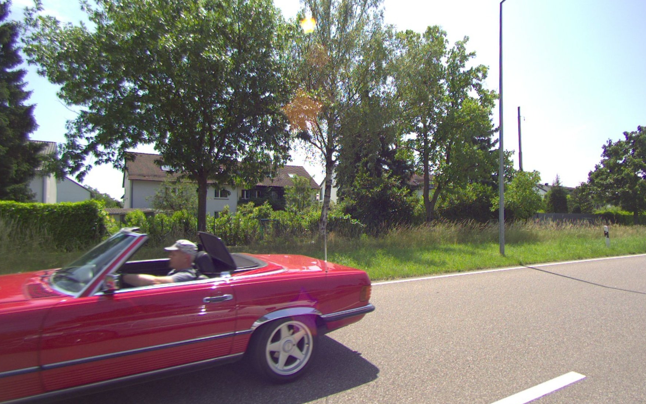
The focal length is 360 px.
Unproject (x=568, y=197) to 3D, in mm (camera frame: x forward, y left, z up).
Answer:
(47386, -31688, 535)

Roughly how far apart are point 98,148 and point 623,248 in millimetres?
19557

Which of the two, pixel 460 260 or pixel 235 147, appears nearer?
pixel 460 260

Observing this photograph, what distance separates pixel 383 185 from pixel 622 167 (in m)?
27.7

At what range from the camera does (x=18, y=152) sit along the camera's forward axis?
20.9m

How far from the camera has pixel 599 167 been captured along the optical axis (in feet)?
124

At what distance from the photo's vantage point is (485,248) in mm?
12539

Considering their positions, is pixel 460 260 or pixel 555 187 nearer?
pixel 460 260

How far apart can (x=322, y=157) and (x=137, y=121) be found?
11379 mm

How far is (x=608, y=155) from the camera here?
120 feet

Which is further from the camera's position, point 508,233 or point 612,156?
point 612,156

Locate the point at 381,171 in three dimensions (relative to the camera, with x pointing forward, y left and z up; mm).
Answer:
(24097, -3864, 1919)

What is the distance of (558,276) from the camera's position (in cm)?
859

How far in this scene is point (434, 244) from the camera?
13144 millimetres

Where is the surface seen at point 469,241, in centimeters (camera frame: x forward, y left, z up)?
(1456, -586, -151)

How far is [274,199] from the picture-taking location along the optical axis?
159 feet

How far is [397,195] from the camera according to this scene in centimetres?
2390

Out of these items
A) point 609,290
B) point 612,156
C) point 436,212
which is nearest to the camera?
point 609,290

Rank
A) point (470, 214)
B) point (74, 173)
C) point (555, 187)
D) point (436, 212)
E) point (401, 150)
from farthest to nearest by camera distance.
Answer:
1. point (555, 187)
2. point (470, 214)
3. point (436, 212)
4. point (401, 150)
5. point (74, 173)

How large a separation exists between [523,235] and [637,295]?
486 inches

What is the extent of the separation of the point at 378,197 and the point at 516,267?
47.6 ft

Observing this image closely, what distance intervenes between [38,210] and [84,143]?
4488mm

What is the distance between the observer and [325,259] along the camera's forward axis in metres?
3.59
